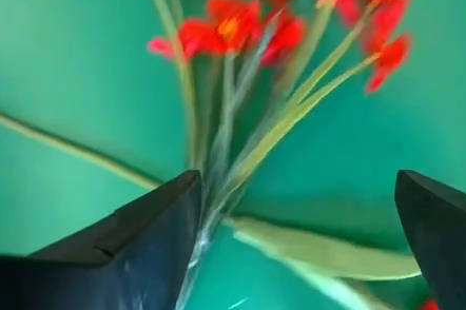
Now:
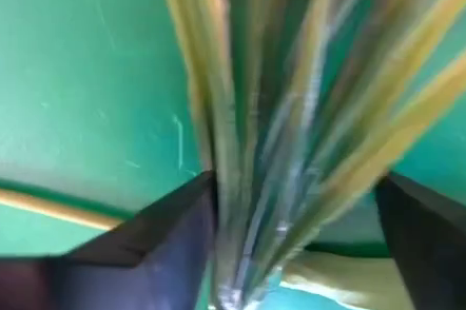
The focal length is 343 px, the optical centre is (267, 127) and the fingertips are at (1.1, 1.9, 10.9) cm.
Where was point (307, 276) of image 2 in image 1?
[247, 231]
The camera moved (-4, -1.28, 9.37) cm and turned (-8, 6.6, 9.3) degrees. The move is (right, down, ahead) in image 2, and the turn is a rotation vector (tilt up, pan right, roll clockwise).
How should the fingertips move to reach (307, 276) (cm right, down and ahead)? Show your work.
Same point in image 1: (247, 231)
Lens distortion: small
Corrected for the turn = (247, 231) rotated by (8, -6.6, -9.3) degrees = (221, 186)
Shift in y = 186 - 276 = -90 px
Pixels from centre = 186 - 127 = 59 px
Depth = (focal length * move down - pixels from centre * move ahead) / shift = (343 * (-1.28) - 59 * 9.37) / (-90) = (-439.04 - 552.83) / (-90) = -991.87 / (-90) = 11.0 cm
Right of the camera = (x - centre x) * depth / focal length = (307 - 267) * 11.0 / 343 = 1.3 cm
Down from the camera = (y - centre y) * depth / focal length = (276 - 127) * 11.0 / 343 = 4.8 cm
From the fingertips = (right, down, depth) - fingertips = (1.3, 4.8, 11.0) - (1.1, 1.9, 10.9) = (0.2, 2.9, 0.1) cm
Between the fingers? no
